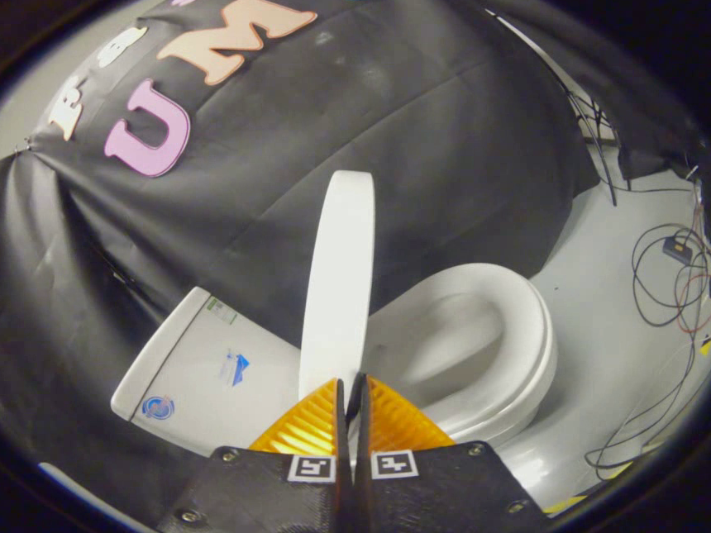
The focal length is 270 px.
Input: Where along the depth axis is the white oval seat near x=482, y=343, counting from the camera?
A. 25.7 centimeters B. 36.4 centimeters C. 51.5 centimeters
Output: B
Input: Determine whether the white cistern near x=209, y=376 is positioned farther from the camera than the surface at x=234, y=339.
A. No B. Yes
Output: A
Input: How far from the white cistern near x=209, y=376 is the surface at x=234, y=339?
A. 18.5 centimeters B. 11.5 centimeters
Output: B
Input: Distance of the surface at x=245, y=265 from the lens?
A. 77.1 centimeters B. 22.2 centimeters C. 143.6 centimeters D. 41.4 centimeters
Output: A
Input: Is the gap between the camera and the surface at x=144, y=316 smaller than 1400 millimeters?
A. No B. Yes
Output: B
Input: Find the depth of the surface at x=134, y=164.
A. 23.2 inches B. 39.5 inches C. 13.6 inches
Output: A
